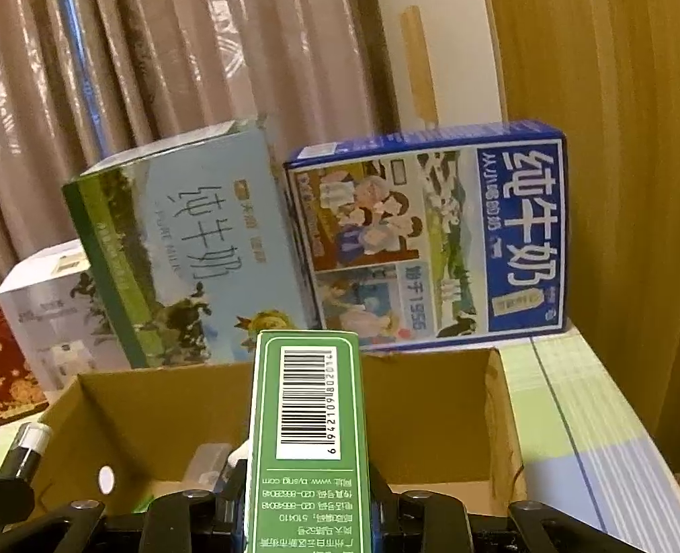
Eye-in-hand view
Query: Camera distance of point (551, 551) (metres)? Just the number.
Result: 0.066
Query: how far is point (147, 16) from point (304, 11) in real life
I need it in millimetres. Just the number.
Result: 427
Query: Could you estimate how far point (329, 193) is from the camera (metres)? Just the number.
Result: 0.497
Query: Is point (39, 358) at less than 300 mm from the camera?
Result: No.
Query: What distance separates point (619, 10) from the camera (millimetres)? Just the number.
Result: 492
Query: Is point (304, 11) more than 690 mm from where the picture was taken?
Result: Yes.
